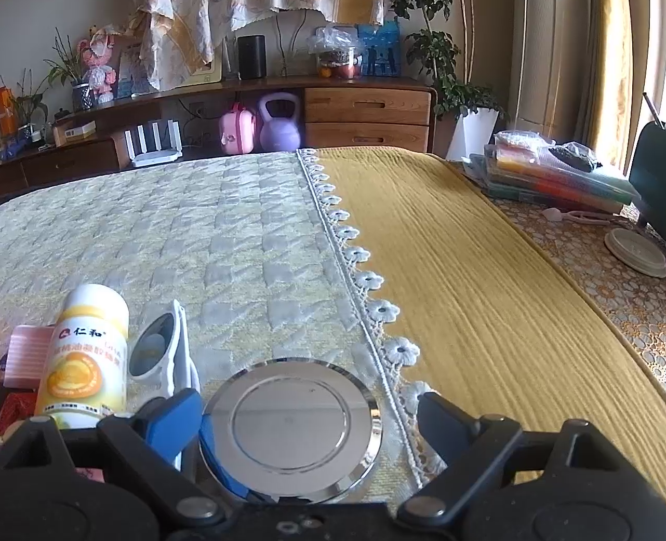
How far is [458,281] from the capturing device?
27.1cm

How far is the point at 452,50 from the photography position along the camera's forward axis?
1.417 metres

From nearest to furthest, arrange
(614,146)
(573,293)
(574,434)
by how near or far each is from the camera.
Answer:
(574,434), (573,293), (614,146)

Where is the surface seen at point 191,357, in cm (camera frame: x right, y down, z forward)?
(-8.0, 4.9, 20.4)

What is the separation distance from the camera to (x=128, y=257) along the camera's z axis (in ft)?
0.974

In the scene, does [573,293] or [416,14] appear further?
[416,14]

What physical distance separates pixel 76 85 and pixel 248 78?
83.7 cm

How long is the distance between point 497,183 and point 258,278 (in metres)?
0.307

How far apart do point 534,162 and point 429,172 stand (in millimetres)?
133

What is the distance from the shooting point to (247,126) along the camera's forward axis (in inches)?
58.75

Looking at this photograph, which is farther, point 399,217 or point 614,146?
point 614,146

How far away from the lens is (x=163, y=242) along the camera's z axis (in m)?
0.315

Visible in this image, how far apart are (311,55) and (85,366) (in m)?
1.799

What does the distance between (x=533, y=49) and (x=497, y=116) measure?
0.365 m

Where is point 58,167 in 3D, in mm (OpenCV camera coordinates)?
(-1278, -523, 1447)

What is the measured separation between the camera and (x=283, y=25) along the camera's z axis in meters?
1.520

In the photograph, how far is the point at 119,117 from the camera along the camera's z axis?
1503 millimetres

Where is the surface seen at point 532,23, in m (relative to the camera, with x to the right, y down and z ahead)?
(0.824, -1.036, 1.196)

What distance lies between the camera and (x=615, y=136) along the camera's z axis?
1149mm

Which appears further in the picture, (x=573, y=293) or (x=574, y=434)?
(x=573, y=293)

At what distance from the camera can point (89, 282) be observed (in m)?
0.267

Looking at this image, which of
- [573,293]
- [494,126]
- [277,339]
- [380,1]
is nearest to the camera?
[277,339]

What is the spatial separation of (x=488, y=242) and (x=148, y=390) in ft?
0.947
